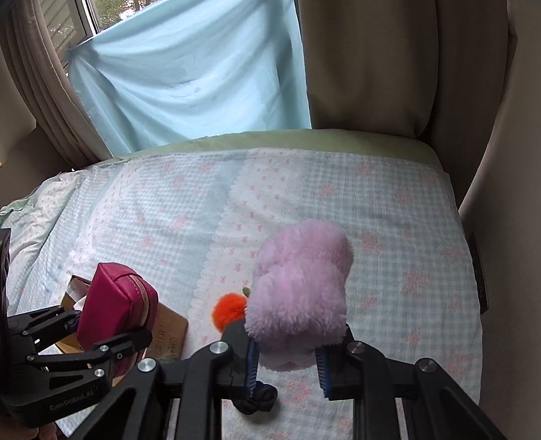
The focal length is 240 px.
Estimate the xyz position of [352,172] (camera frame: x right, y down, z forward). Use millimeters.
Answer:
(194, -115, 541)

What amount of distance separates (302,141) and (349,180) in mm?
216

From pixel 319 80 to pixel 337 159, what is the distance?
0.826 ft

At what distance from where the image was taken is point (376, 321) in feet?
1.080

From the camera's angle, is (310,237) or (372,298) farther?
(372,298)

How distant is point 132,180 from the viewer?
77.3 cm

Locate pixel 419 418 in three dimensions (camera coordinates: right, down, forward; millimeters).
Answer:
(41, 55, 39)

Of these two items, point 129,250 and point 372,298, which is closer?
point 372,298

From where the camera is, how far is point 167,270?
1.606 ft

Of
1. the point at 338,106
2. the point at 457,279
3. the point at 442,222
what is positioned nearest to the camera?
the point at 457,279

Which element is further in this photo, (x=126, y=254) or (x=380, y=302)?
(x=126, y=254)

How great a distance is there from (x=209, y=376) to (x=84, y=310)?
0.171m

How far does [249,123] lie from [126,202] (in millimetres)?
601

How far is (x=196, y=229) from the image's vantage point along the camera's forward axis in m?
0.542

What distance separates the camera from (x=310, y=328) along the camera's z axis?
78mm

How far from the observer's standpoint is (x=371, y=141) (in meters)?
0.617

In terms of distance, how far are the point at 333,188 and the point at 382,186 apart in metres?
0.114

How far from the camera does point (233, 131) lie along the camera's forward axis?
1.034 m

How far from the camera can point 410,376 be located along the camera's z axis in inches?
2.21

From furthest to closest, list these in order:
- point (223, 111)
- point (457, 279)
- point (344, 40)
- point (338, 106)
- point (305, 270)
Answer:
point (223, 111)
point (338, 106)
point (344, 40)
point (457, 279)
point (305, 270)

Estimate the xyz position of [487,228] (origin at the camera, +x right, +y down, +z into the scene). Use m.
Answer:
(0.607, 0.004, 0.464)

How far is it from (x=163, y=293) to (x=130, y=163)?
660 millimetres

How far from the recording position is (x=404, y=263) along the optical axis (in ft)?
1.234
